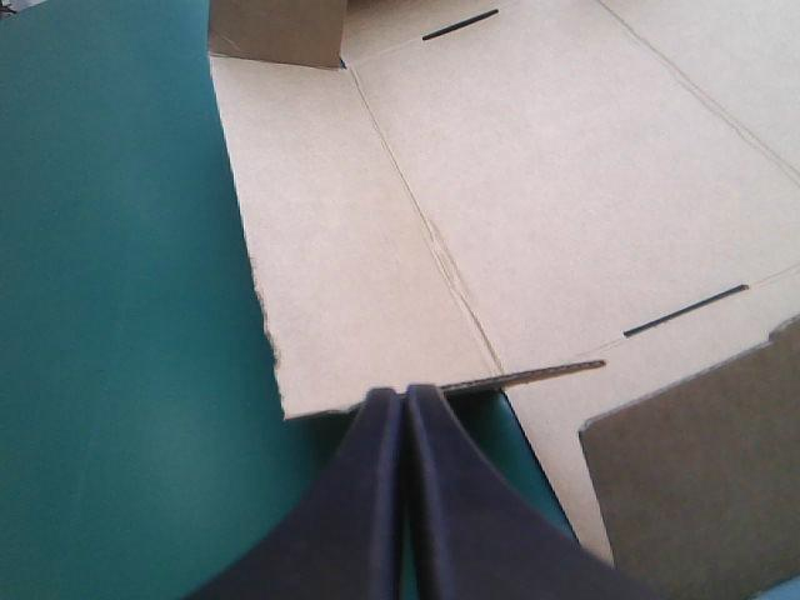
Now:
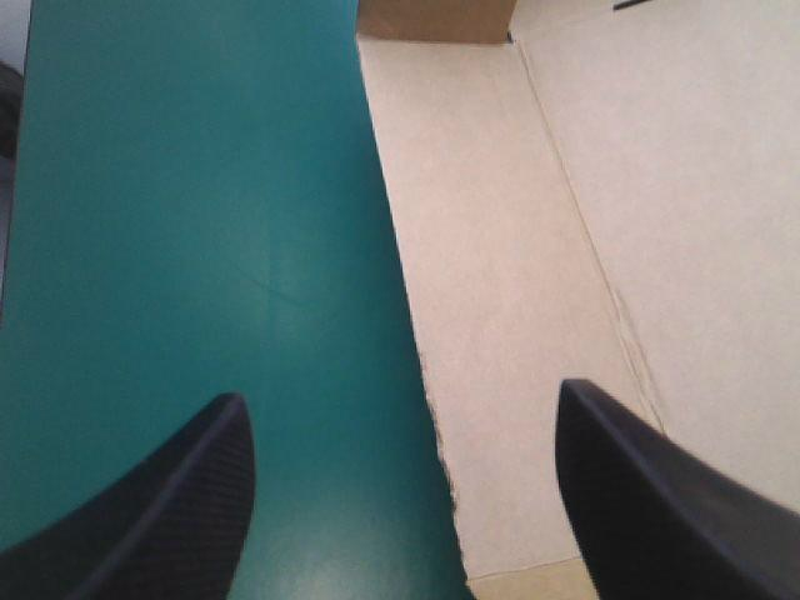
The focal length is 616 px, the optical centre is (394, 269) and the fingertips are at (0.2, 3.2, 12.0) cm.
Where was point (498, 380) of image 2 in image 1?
[322, 276]
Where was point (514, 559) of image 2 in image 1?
[331, 400]
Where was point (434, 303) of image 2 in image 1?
[265, 223]
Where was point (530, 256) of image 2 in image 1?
[355, 197]
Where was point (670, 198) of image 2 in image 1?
[469, 153]
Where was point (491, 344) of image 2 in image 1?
[318, 252]
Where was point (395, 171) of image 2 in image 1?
[237, 139]
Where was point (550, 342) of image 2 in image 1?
[372, 252]
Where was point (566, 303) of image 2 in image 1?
[387, 227]
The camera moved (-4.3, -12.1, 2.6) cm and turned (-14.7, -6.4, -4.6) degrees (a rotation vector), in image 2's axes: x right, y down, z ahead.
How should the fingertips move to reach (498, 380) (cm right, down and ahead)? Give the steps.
Same point in image 1: (322, 276)
Lens distortion: small
Corrected for the turn = (322, 276) rotated by (14.7, 6.4, 4.6) degrees = (396, 112)
Parallax in y = 112 − 380 = -268 px
Pixels from centre = 112 − 269 = -157 px
Depth = (focal length × move down − pixels from centre × move ahead) ÷ parallax = (616 × (-12.1) − (-157) × 2.6) ÷ (-268) = (-7453.6 − (-408.2)) ÷ (-268) = -7045.4 ÷ (-268) = 26.3 cm
Right of the camera = (x − centre x) × depth ÷ focal length = (498 − 394) × 26.3 ÷ 616 = 4.4 cm
Down from the camera = (y − centre y) × depth ÷ focal length = (380 − 269) × 26.3 ÷ 616 = 4.7 cm
Offset = (right, down, depth) − fingertips = (4.4, 4.7, 26.3) − (0.2, 3.2, 12.0) = (4.2, 1.5, 14.3) cm
Between the fingers? no
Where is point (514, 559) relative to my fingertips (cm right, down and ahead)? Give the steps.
Same point in image 1: (331, 400)
Lens distortion: small
Corrected for the turn = (331, 400) rotated by (14.7, 6.4, 4.6) degrees = (397, 237)
Parallax in y = 237 − 559 = -322 px
Pixels from centre = 237 − 269 = -32 px
Depth = (focal length × move down − pixels from centre × move ahead) ÷ parallax = (616 × (-12.1) − (-32) × 2.6) ÷ (-322) = (-7453.6 − (-83.2)) ÷ (-322) = -7370.4 ÷ (-322) = 22.9 cm
Right of the camera = (x − centre x) × depth ÷ focal length = (514 − 394) × 22.9 ÷ 616 = 4.5 cm
Down from the camera = (y − centre y) × depth ÷ focal length = (559 − 269) × 22.9 ÷ 616 = 10.8 cm
Offset = (right, down, depth) − fingertips = (4.5, 10.8, 22.9) − (0.2, 3.2, 12.0) = (4.3, 7.6, 10.9) cm
Between the fingers? no
